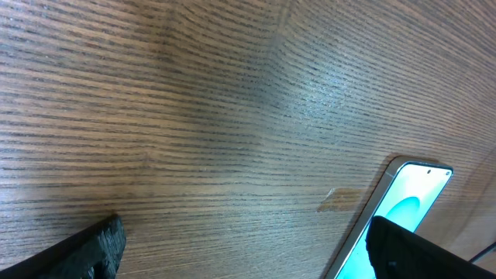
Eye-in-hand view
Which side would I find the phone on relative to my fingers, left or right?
right
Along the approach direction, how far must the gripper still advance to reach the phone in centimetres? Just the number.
6.7
